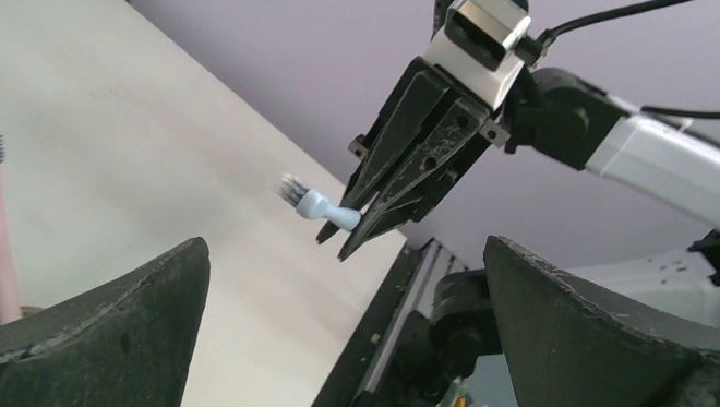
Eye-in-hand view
Seen from the camera, of the point at (298, 382) and the point at (118, 155) the further one is the point at (118, 155).
Measured point to point, the point at (298, 382) and the point at (118, 155) are 0.327m apart.
The camera sees the point at (8, 183) at a depth of 0.426m.
Looking at the point at (506, 195) and the point at (692, 85), the one further back is the point at (506, 195).
The point at (472, 178) sits 0.780m from the camera.
From where the picture was taken, the point at (212, 158) is about 0.631m away.
Between the point at (8, 183) and the point at (212, 158), the distance is 0.245m.
